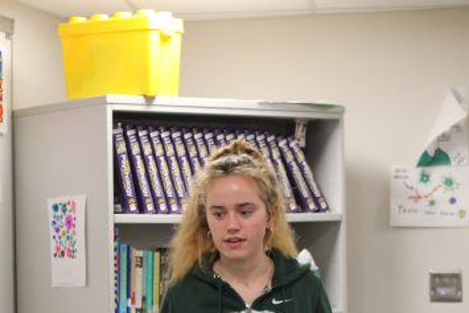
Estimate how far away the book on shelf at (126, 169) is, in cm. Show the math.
Opposite edges: (115, 129), (130, 213)
Real size ≈ 27.9 cm
Apparent size = √((130 − 115)² + (213 − 129)²) = 85 px
Focal length ≈ 1100 px
Distance from the camera = focal length × real size / apparent size = 1100 × 27.9 / 85 = 361.1 cm
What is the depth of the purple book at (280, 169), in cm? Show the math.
Opposite edges: (264, 135), (294, 211)
Real size ≈ 28.5 cm
Apparent size = √((294 − 264)² + (211 − 135)²) = 82 px
Distance from the camera = focal length × real size / apparent size = 1100 × 28.5 / 82 = 382.3 cm
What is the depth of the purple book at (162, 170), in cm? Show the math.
Opposite edges: (151, 129), (176, 213)
Real size ≈ 28.9 cm
Apparent size = √((176 − 151)² + (213 − 129)²) = 88 px
Distance from the camera = focal length × real size / apparent size = 1100 × 28.9 / 88 = 361.2 cm
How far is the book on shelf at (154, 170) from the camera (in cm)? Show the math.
Opposite edges: (141, 129), (163, 213)
Real size ≈ 28.6 cm
Apparent size = √((163 − 141)² + (213 − 129)²) = 87 px
Distance from the camera = focal length × real size / apparent size = 1100 × 28.6 / 87 = 361.6 cm
